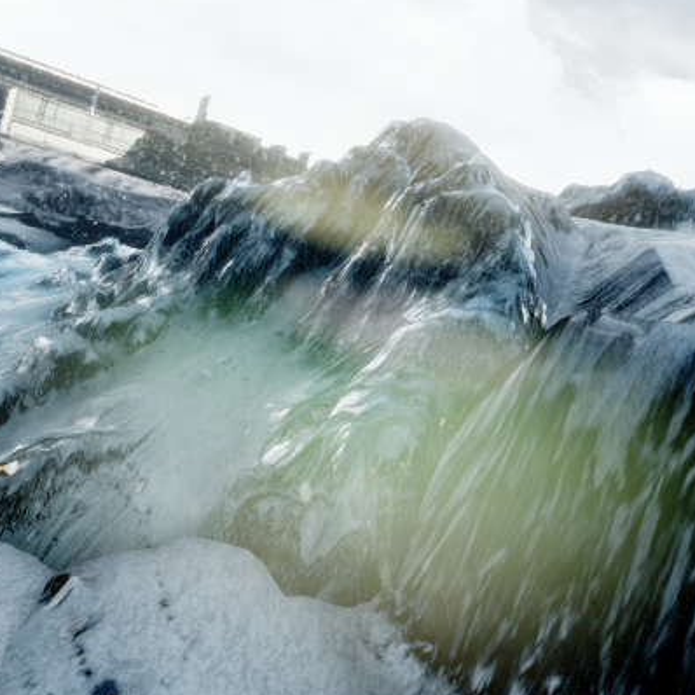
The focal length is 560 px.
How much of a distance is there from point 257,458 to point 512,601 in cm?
218

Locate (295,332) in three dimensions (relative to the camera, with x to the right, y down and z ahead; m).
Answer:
(-0.54, -0.19, 6.00)

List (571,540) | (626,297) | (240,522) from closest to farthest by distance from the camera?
1. (571,540)
2. (240,522)
3. (626,297)

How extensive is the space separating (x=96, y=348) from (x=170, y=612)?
2.81m

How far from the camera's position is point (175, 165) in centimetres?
3569

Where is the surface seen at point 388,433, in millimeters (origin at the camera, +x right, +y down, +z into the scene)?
(308, 603, 4194)

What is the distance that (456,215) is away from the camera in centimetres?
533

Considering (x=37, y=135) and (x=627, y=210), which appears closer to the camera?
(x=627, y=210)

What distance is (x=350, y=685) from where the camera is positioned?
3737mm

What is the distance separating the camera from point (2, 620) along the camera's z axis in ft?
13.5

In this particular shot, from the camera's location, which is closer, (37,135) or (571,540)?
(571,540)

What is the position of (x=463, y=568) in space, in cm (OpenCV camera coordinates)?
(75, 137, 375)

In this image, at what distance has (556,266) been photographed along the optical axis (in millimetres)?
8661

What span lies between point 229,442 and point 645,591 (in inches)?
126

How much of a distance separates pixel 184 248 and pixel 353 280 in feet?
7.53

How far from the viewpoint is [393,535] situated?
4.19m

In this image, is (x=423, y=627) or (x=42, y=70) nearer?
(x=423, y=627)

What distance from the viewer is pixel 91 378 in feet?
18.4

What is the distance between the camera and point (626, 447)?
10.8ft

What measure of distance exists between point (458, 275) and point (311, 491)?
2280 mm

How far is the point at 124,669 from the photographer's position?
365 cm

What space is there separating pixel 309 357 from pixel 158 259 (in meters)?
2.67

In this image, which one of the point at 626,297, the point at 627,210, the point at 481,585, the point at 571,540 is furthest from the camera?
the point at 627,210
